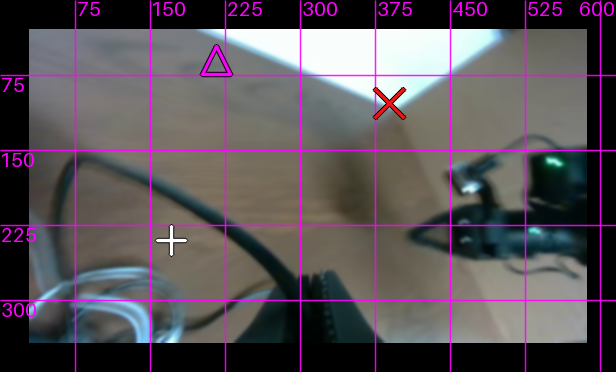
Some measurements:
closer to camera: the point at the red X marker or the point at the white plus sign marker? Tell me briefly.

Closer: the point at the white plus sign marker

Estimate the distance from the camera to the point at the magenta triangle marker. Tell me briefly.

Looks like 0.439 m.

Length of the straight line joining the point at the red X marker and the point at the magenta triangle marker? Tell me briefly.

Around 0.656 m, point to point.

